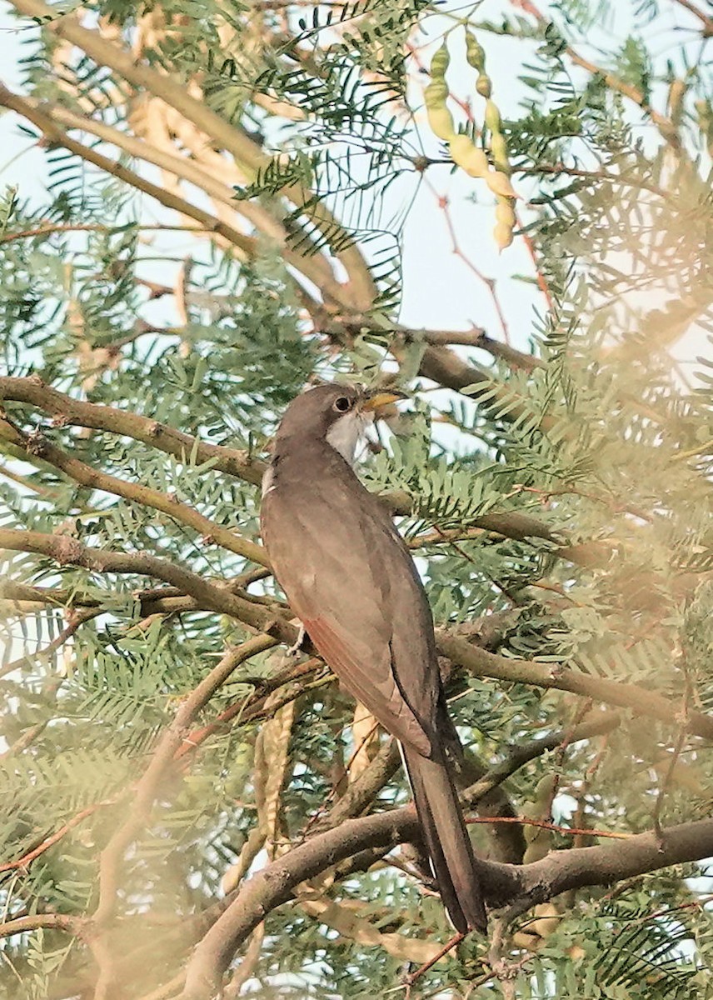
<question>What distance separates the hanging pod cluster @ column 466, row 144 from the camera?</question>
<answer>98.6 centimetres</answer>
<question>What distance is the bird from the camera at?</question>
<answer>110.9 centimetres</answer>
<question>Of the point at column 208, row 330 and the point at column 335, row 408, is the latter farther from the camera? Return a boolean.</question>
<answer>true</answer>
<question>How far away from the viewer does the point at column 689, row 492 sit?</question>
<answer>89.7 centimetres</answer>
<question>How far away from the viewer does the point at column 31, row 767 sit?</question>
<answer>97.9 centimetres</answer>
